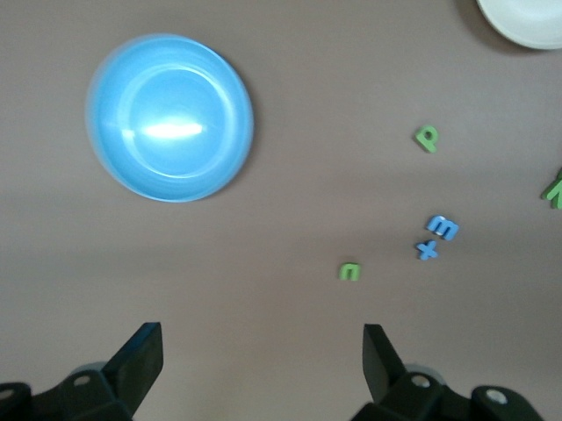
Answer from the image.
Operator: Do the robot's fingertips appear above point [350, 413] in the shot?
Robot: yes
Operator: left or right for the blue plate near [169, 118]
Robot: left
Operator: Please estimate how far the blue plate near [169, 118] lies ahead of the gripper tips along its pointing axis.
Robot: 28.6 cm
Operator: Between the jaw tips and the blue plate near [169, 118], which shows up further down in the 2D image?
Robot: the jaw tips
